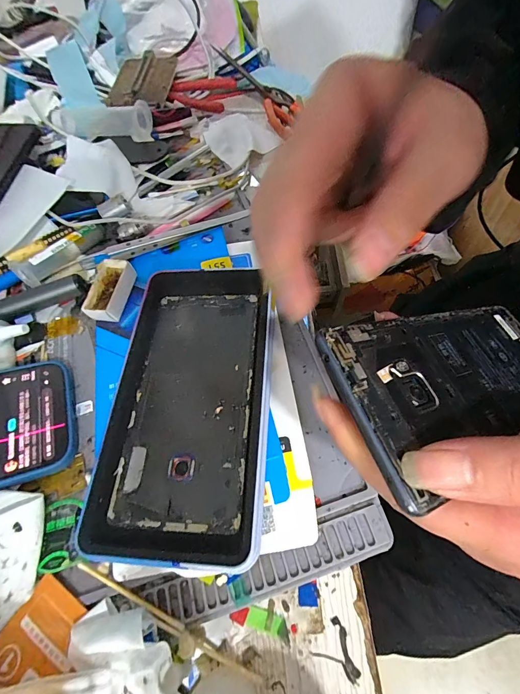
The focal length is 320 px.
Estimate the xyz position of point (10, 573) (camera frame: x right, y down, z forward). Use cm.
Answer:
(-13.6, 12.4, 18.2)

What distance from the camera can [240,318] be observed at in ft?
0.755

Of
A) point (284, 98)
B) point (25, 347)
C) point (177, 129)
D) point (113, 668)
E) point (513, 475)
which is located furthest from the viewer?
point (284, 98)

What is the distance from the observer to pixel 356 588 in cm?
17.2

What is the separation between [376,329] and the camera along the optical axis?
0.479 ft

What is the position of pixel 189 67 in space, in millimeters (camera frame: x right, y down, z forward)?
(-96, -381, 435)

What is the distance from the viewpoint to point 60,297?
27.1 cm

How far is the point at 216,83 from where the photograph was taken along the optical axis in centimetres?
42.5

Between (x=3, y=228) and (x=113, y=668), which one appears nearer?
(x=113, y=668)

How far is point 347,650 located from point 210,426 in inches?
5.19

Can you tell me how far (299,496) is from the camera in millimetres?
184

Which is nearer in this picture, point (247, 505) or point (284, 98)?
point (247, 505)

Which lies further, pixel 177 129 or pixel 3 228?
pixel 177 129

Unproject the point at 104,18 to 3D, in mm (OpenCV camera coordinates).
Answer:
(-220, -467, 454)

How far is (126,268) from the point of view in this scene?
0.255 meters

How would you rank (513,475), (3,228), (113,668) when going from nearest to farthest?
1. (513,475)
2. (113,668)
3. (3,228)

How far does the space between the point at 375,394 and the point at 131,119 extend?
396 millimetres

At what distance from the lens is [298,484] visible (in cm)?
18.6

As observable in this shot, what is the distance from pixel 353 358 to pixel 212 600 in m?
0.151

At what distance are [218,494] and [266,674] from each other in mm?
87

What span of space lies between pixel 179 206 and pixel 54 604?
0.313 metres

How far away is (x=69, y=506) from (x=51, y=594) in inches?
1.71

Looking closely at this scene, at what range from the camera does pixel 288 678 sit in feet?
0.524
